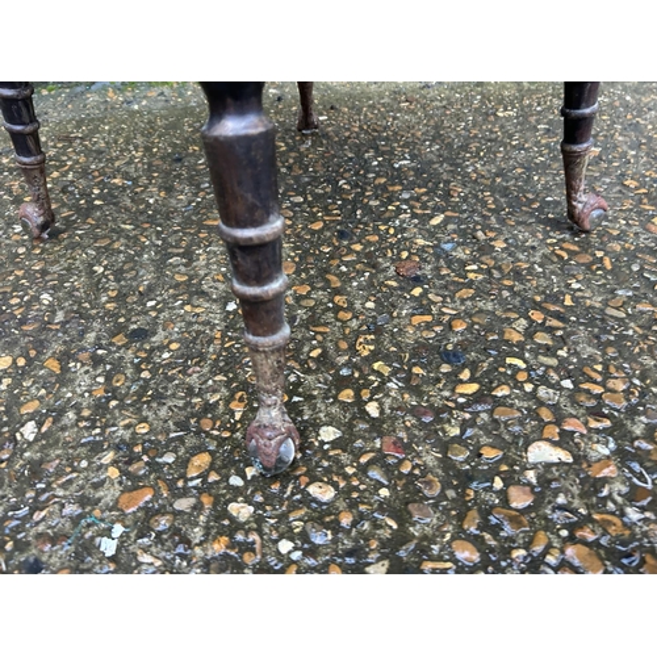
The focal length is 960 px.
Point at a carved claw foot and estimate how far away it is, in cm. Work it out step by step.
Position in the image: (272, 440)
Endpoints: (271, 476), (279, 402)
Span in the image = sqrt((279 - 271)**2 + (476 - 402)**2) = 74 px
Actual span ~ 5.5 cm
Depth = focal length * actual span / span in the image = 960 * 5.5 / 74 = 71.4 cm
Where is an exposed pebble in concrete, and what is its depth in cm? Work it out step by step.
Position in the image: (547, 453)
Endpoints: (527, 450), (572, 456)
Span in the image = sqrt((572 - 527)**2 + (456 - 450)**2) = 45 px
Actual span ~ 3.4 cm
Depth = focal length * actual span / span in the image = 960 * 3.4 / 45 = 72.5 cm
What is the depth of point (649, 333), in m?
0.82
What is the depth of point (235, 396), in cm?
79.0
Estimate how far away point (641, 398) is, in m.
0.76
